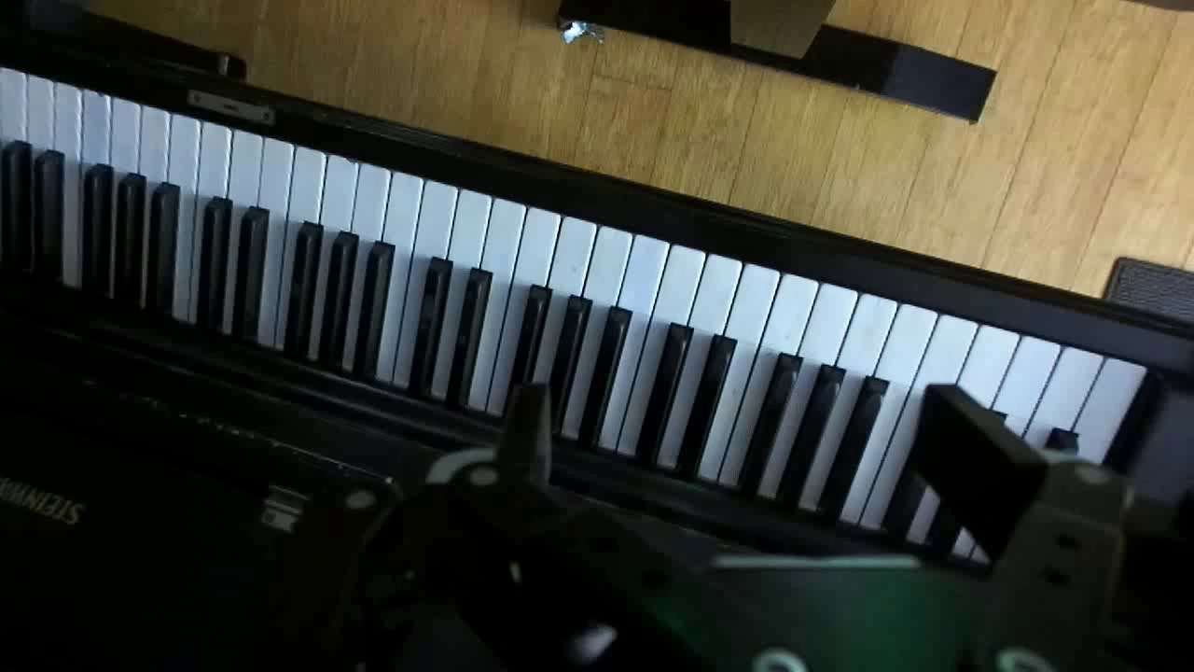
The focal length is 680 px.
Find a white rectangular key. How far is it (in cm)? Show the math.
Location: (835, 301)
Opposite edges: (770, 497), (840, 288)
Span in pixels = √((840 − 770)² + (497 − 288)²) = 220 px
Physical span ≈ 14.2 cm
Distance from the camera = focal length × physical span / span in pixels = 680 × 14.2 / 220 = 43.9 cm
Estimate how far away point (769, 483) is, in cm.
44.5
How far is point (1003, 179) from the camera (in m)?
1.042
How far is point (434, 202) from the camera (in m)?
0.448
